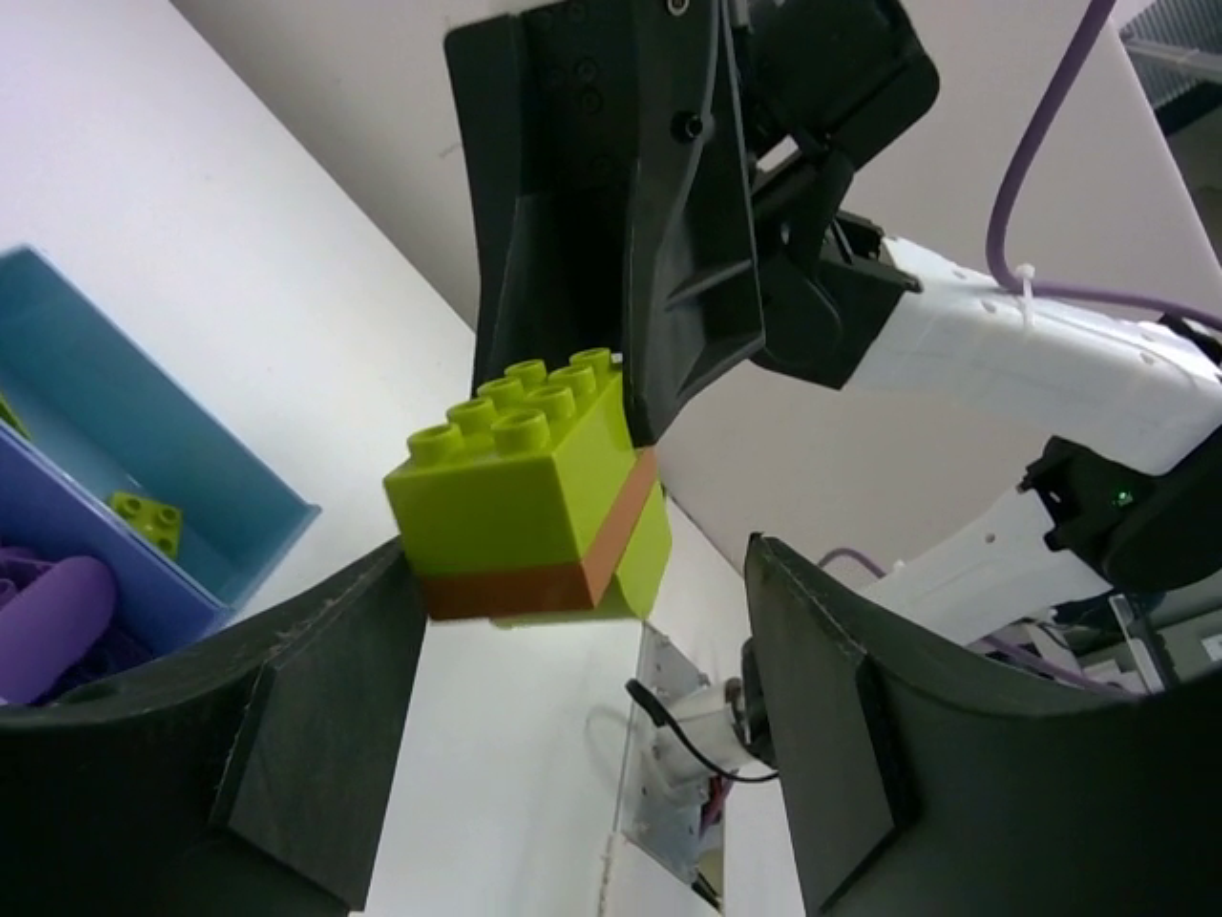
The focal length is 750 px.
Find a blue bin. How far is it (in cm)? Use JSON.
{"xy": [111, 425], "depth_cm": 35.6}
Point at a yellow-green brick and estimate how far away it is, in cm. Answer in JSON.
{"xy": [510, 486], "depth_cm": 11.9}
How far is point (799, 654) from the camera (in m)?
0.108
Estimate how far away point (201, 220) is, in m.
0.499
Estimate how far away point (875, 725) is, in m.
0.077
